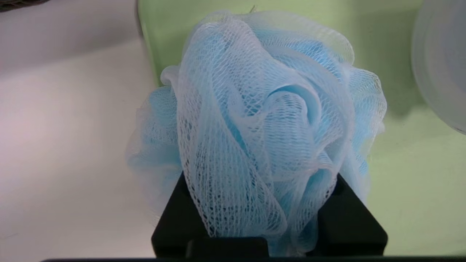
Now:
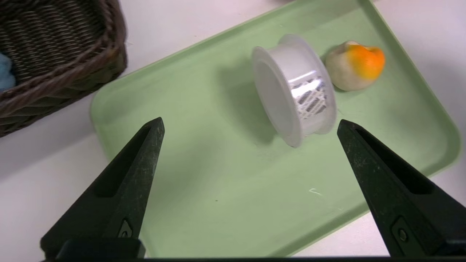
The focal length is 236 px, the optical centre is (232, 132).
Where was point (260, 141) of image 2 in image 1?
[391, 110]
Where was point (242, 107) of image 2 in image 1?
[377, 49]
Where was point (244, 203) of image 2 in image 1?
hidden
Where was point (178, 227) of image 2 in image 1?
hidden
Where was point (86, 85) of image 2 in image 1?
out of view
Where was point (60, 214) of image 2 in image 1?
[75, 145]
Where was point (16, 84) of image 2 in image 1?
out of view
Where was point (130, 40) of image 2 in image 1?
out of view
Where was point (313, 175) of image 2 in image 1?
[457, 182]
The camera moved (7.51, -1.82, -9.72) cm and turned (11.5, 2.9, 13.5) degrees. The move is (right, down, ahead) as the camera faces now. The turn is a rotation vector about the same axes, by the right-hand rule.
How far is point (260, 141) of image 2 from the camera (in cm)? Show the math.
In image 1: (391, 110)
Lens distortion: small
With the camera's turn undone = (391, 110) rotated by (-11.5, -2.9, -13.5) degrees = (369, 123)
Parallax in x = 369 − 260 = 109 px
Pixels from centre = 369 − 232 = 137 px
Depth = (focal length × move right − pixels from centre × move ahead) / parallax = (236 × 7.51 − 137 × (-9.72)) / 109 = (1772.36 − (-1331.64)) / 109 = 3104 / 109 = 28.5 cm
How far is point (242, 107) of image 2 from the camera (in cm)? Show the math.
In image 1: (377, 49)
Lens distortion: small
With the camera's turn undone = (377, 49) rotated by (-11.5, -2.9, -13.5) degrees = (337, 73)
Parallax in x = 337 − 242 = 95 px
Pixels from centre = 337 − 232 = 105 px
Depth = (focal length × move right − pixels from centre × move ahead) / parallax = (236 × 7.51 − 105 × (-9.72)) / 95 = (1772.36 − (-1020.6)) / 95 = 2792.96 / 95 = 29.4 cm
